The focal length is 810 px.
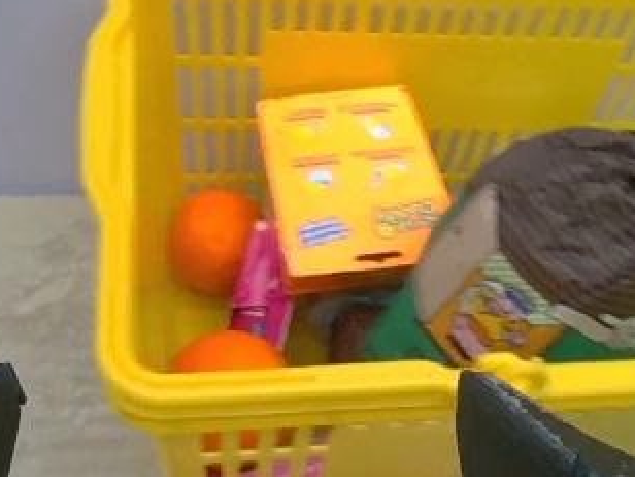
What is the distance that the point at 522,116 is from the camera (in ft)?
1.966

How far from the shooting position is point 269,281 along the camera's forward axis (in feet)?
1.666

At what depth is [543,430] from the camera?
11.1 centimetres

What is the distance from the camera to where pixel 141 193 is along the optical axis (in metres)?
0.380

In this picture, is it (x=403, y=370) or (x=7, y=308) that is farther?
(x=7, y=308)

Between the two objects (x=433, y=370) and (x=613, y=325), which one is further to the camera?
(x=613, y=325)

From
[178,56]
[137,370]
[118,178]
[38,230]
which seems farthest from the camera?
[38,230]

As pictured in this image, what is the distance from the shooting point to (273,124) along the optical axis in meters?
0.525

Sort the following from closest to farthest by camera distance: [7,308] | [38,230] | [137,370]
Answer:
[137,370], [7,308], [38,230]

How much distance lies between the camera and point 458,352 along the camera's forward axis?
0.378 m

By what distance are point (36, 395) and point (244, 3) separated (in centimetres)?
28.8

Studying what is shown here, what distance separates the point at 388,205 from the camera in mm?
484

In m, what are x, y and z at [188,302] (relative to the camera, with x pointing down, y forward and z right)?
(0.046, 0.572, -0.093)

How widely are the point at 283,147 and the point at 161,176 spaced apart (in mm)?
88

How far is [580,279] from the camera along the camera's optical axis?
0.342 meters

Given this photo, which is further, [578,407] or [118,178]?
[118,178]

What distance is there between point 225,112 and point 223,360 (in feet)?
0.646

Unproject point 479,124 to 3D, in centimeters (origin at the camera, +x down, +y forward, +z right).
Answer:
(-8.3, 59.7, 11.8)

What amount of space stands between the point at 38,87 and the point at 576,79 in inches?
15.26

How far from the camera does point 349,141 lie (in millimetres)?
517

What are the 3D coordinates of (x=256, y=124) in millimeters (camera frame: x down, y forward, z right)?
(-79, 561, -43)

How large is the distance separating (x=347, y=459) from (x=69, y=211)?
36.9cm

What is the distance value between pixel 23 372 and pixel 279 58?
0.271 metres
